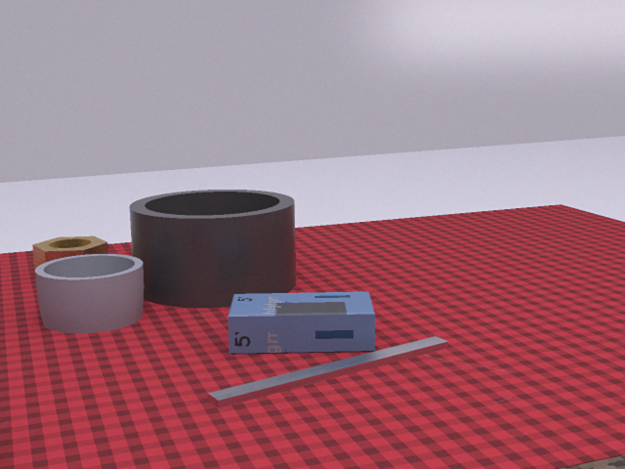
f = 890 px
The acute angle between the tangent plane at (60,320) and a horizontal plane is 83 degrees.
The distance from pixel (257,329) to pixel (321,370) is 42 millimetres.
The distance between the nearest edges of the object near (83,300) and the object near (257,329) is 52 millimetres.
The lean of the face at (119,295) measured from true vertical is 2 degrees.
